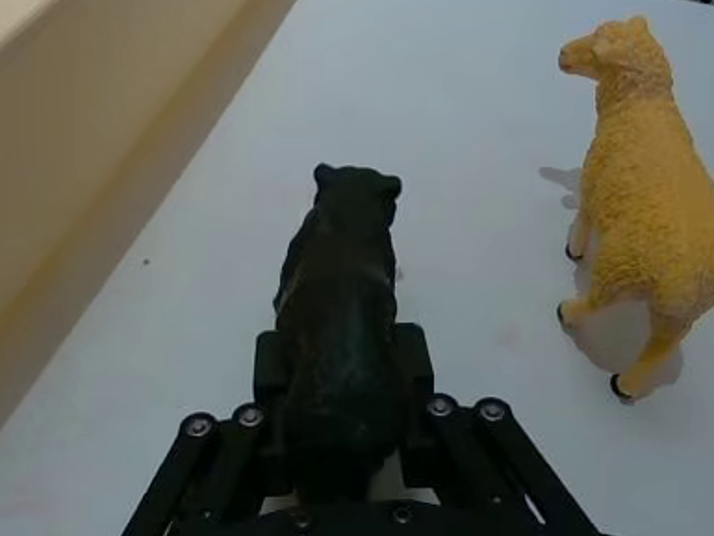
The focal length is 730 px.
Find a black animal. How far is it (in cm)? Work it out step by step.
Position in the image: (334, 299)
Opposite edges: (281, 334), (392, 331)
Apparent span = sqrt((392 - 281)^2 + (334 - 331)^2) = 111 px
True span ≈ 2.3 cm
Distance = focal length * true span / apparent span = 730 * 2.3 / 111 = 15.1 cm
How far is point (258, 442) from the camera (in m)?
0.14
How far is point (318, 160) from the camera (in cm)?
24.4
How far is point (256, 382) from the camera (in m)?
0.15
